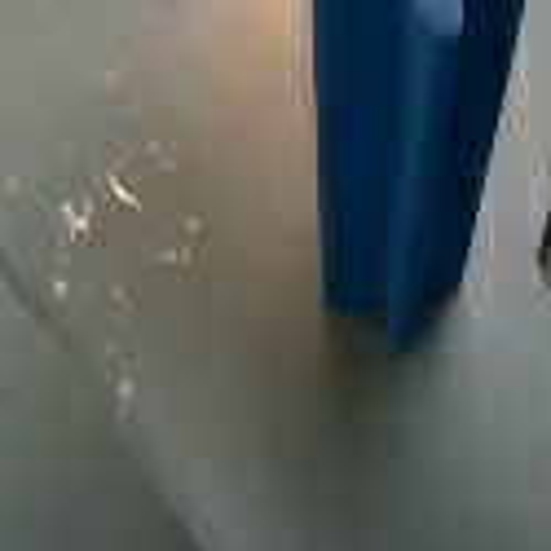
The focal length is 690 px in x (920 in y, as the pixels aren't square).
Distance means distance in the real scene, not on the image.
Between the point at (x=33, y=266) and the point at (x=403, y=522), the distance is 12.5 cm.
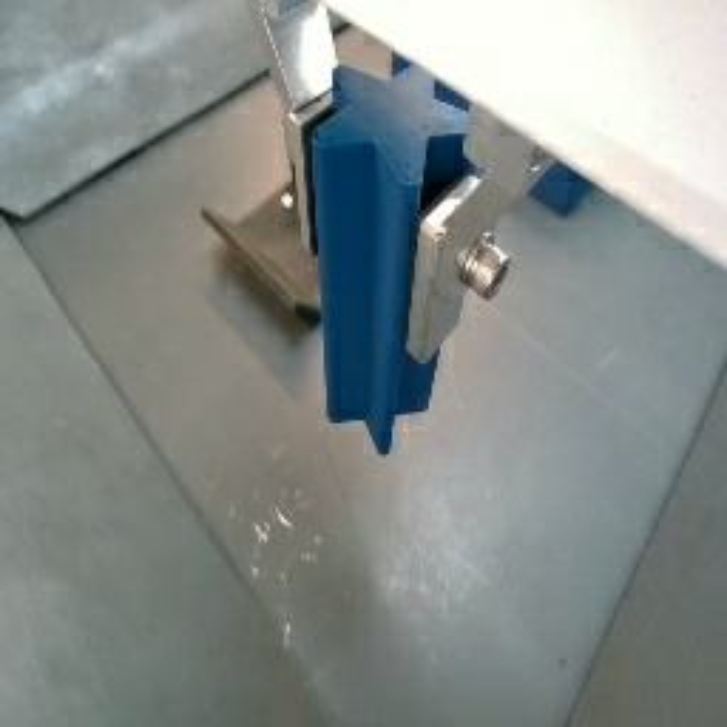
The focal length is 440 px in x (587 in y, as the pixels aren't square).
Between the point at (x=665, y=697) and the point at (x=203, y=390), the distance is 31.0 cm.
